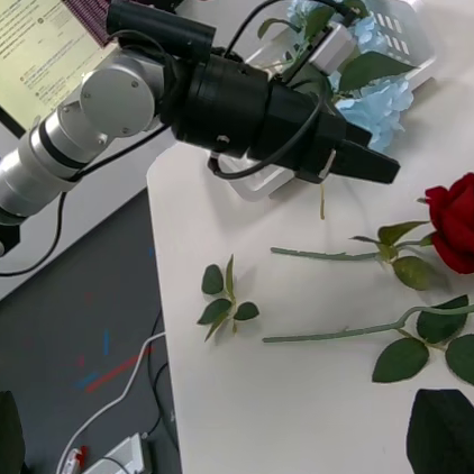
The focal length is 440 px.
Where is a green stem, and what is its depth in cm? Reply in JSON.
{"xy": [406, 317], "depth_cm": 43.6}
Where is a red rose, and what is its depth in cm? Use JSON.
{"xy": [456, 218], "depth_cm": 40.8}
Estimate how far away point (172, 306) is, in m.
0.683
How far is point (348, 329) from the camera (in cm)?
47.0
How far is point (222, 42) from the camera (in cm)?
245.9
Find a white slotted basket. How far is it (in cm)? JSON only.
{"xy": [406, 25], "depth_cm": 64.8}
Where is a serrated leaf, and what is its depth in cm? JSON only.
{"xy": [400, 359], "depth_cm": 41.2}
